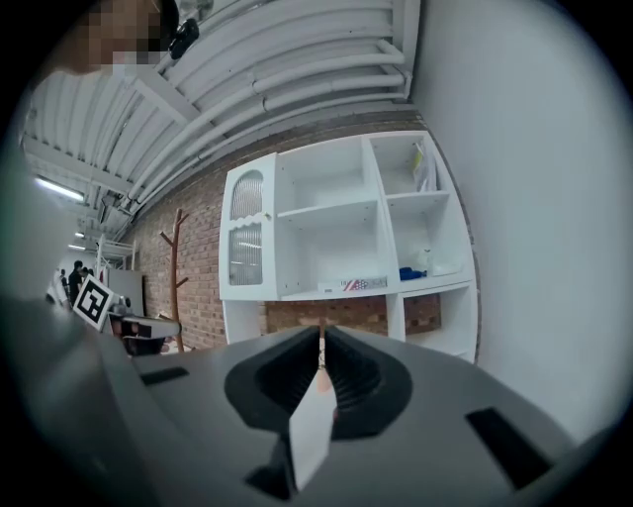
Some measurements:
From where this photo was taken, how far away is the point at [214, 198]? -> 111.3 cm
From where this photo was taken, how far away is the point at [311, 285]? -> 74.1 cm
How much distance separates the camera from the point at [340, 236]? -> 74.1 cm
How far would I have to move to get from the point at [256, 201] to the point at [187, 310] in a straight line? -> 126.8 cm
The point at [256, 201] further away than the point at [187, 310]? -> no
Range to the point at [288, 179]? -> 72.4 cm
Looking at this photo, what's the depth of the point at [193, 261]? -> 107.1 cm
Give the 3D distance separating the point at [288, 179] and the point at [311, 285]. -> 56.0 cm
